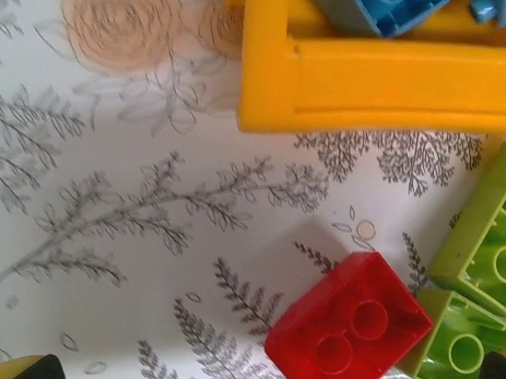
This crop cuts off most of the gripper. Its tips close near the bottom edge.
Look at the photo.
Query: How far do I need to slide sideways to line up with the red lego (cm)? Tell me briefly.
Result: Close to 2.5 cm to the right.
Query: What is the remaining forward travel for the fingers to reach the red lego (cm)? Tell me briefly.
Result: Around 3.7 cm forward.
